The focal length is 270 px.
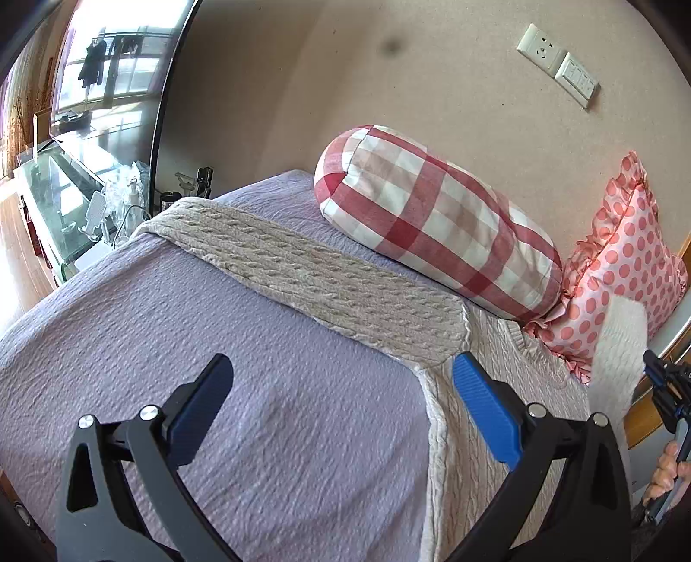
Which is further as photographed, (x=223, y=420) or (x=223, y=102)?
(x=223, y=102)

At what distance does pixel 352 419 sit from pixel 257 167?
516 mm

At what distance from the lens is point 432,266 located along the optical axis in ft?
1.073

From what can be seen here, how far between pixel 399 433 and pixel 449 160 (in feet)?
1.383

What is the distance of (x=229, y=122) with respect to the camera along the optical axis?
1.504 ft

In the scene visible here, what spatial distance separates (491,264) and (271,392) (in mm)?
300

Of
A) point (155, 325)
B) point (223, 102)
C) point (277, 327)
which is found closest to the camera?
point (155, 325)

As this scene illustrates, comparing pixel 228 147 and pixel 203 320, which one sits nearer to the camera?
pixel 203 320

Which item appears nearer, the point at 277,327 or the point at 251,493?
the point at 251,493

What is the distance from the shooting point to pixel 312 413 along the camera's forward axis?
164mm

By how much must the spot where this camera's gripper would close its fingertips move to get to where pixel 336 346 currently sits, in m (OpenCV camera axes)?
(-0.007, 0.018, 0.089)

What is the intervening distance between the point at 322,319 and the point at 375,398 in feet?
0.261

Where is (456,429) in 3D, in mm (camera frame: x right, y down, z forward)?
(97, 127, 191)

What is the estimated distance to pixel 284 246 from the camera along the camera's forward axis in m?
0.270

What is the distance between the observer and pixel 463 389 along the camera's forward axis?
0.098 meters

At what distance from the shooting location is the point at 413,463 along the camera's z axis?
0.161 metres

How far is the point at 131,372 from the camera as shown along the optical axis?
4.83 inches

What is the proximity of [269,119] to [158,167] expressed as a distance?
40.3 centimetres

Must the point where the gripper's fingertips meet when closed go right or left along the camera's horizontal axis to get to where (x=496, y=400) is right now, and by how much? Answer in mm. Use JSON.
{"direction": "right", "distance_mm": 50}

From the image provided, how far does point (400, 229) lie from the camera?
0.305 meters

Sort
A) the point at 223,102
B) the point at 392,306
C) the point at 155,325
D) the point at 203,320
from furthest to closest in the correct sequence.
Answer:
the point at 223,102 > the point at 392,306 > the point at 203,320 > the point at 155,325

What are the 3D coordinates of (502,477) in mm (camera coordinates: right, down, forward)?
(150, 185, 167)

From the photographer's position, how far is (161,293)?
175 millimetres

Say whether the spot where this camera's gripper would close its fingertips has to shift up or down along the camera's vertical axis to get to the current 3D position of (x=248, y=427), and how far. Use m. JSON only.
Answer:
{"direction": "down", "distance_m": 0.054}

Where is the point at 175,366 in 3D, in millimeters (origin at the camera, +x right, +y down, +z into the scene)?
(-112, 55, 144)

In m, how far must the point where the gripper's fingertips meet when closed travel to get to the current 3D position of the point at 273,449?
0.080

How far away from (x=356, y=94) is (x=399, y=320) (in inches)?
15.35
